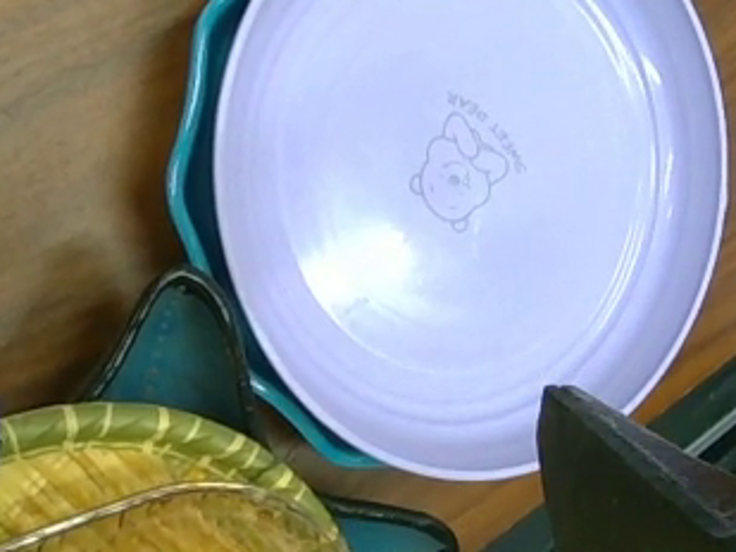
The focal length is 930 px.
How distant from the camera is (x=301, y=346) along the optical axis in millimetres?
278

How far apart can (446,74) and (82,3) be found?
0.120 meters

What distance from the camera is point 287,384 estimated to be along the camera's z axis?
0.265 m

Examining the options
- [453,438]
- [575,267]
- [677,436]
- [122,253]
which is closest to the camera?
[122,253]

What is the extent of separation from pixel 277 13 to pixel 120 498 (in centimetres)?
14.1

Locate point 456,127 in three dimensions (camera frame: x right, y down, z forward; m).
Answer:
(0.029, -0.050, 0.316)

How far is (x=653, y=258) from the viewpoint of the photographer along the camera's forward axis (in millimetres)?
352

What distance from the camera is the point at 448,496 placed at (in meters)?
0.347

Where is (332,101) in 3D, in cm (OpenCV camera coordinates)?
(-1.1, -5.5, 29.0)

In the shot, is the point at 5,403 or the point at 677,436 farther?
the point at 677,436

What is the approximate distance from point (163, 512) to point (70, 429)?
3.7 cm

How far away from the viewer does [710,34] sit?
418mm

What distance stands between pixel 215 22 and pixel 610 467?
18.7 cm

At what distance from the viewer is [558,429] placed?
0.139 m

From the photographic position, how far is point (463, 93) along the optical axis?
316 millimetres

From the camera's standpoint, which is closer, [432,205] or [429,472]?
[429,472]

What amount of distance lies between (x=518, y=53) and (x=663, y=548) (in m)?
0.250

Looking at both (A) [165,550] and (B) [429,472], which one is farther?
(B) [429,472]

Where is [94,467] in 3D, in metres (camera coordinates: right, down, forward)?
(-0.067, 0.047, 0.225)

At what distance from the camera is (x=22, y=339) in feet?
0.845

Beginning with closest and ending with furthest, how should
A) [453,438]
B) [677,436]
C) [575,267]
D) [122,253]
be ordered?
[122,253] → [453,438] → [575,267] → [677,436]

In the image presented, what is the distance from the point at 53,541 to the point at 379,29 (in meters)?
0.180

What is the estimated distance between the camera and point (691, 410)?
1.400 feet
